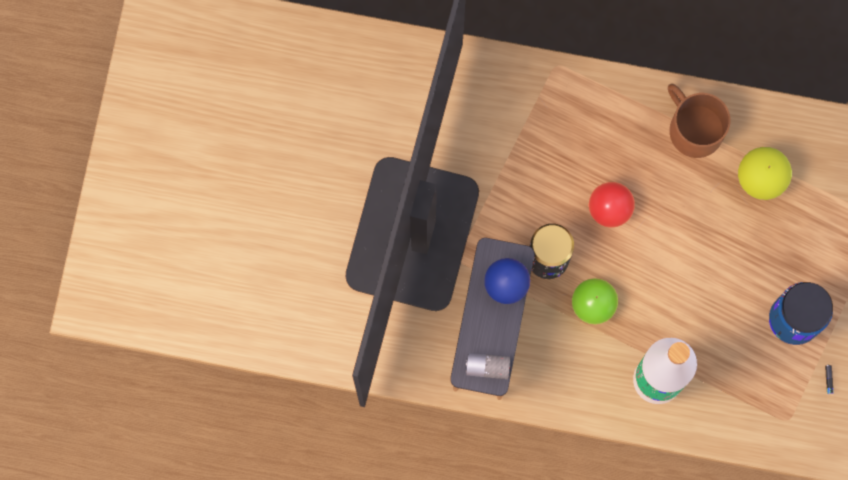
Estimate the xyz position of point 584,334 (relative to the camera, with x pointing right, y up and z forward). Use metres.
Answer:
(0.249, -0.146, 3.464)

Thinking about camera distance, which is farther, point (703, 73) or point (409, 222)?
point (703, 73)

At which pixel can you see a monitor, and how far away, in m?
(417, 223), 3.253 m

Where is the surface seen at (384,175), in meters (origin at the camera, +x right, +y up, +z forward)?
(-0.062, 0.101, 3.502)

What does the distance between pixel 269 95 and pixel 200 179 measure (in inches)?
6.80

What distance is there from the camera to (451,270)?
347.3 centimetres

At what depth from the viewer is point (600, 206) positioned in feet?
11.27

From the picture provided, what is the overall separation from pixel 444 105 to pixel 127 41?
1.776 ft

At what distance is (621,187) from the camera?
11.306 ft

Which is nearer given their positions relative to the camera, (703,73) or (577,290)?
(577,290)

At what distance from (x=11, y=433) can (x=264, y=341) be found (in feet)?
3.10

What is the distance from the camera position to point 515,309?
3.27 metres

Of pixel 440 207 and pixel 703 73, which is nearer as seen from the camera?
pixel 440 207

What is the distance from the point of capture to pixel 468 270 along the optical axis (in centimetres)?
348.4

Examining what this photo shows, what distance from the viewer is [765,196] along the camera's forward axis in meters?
3.45

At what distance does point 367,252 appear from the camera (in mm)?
3479

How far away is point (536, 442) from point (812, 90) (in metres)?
0.85

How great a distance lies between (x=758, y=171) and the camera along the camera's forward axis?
11.273 feet
